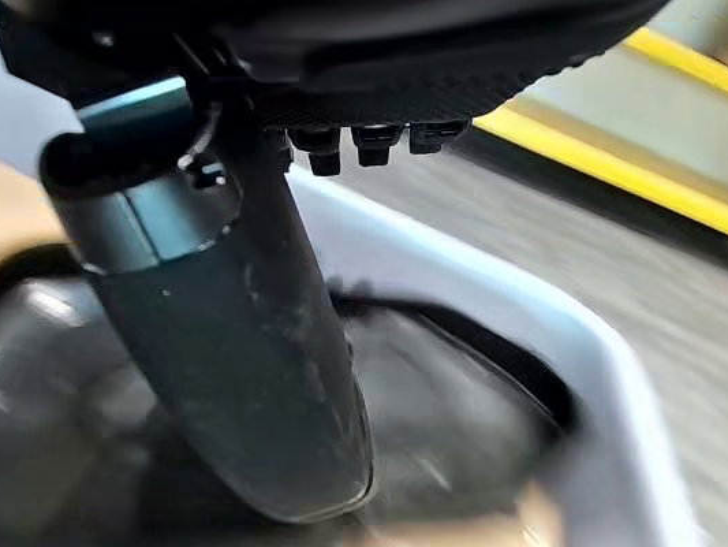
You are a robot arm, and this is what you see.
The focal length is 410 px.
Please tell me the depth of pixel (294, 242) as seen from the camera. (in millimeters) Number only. 63
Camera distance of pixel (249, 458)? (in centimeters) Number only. 7.3
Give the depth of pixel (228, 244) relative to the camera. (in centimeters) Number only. 5.3
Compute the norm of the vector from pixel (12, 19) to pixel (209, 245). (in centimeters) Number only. 3.3
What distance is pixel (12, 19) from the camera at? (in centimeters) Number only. 4.4
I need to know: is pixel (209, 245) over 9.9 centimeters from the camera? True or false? False
